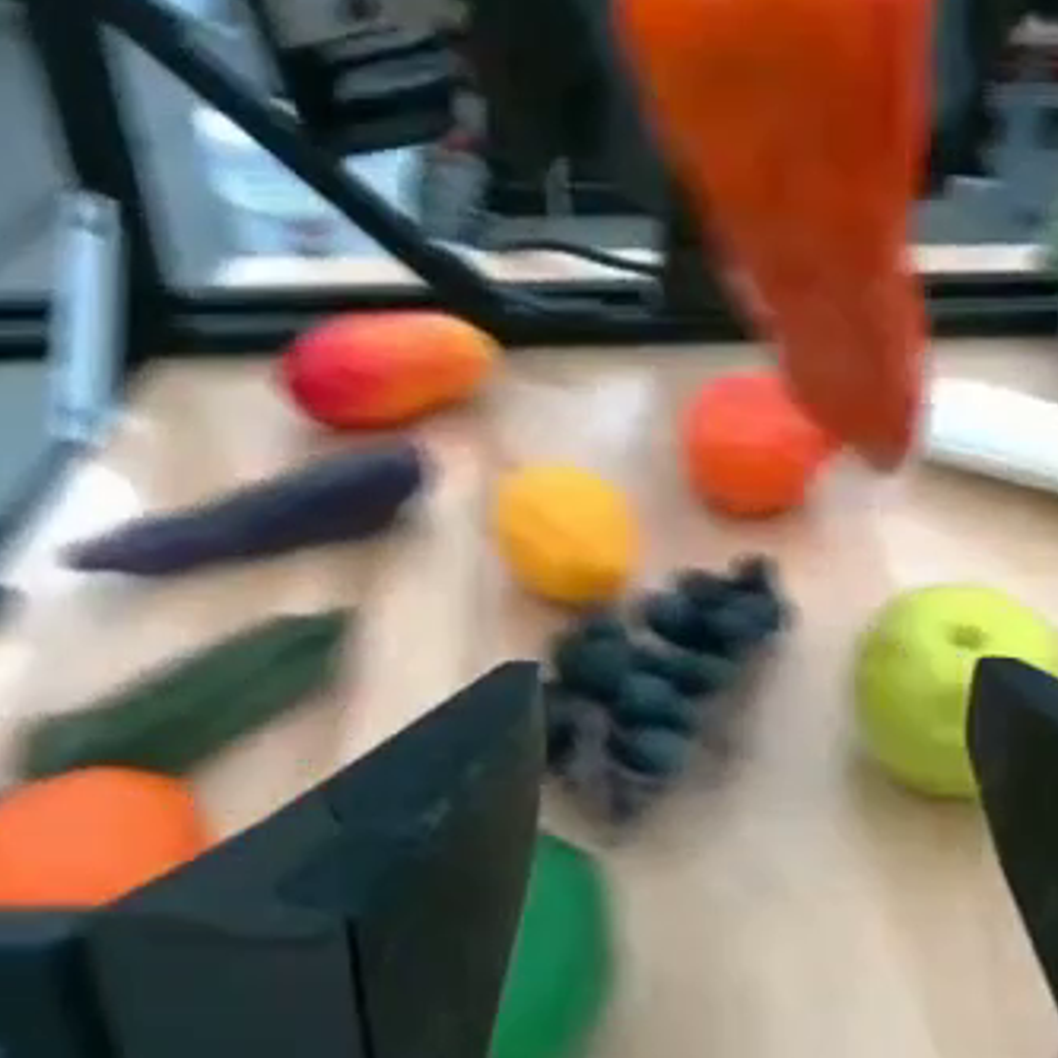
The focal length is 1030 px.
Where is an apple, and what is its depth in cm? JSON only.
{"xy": [945, 627], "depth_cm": 34.8}
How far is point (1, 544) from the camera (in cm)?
49.0
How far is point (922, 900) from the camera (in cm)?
33.1
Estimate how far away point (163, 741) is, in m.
0.362
